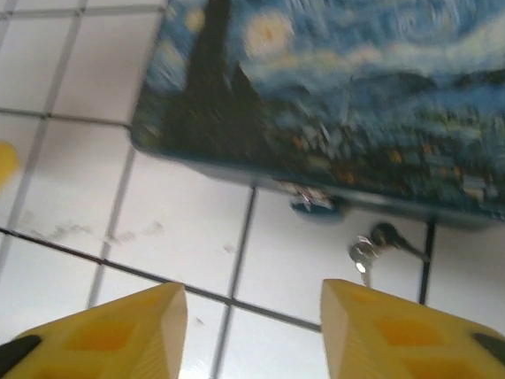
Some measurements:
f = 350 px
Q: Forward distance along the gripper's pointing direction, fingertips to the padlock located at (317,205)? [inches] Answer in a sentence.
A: The forward offset of the padlock located at (317,205) from the gripper's fingertips along the gripper's pointing direction is 3.1 in.
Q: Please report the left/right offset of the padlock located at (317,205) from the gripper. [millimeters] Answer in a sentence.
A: The sideways correction needed to align the end effector with the padlock located at (317,205) is 33 mm to the right.
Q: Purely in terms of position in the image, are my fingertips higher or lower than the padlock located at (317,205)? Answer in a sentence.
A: In the image, the fingertips appear lower than the padlock located at (317,205).
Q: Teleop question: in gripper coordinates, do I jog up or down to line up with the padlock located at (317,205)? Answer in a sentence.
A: For pointing at the padlock located at (317,205), the required vertical shift in the tool frame is down.
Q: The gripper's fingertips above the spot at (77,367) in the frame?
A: Yes.
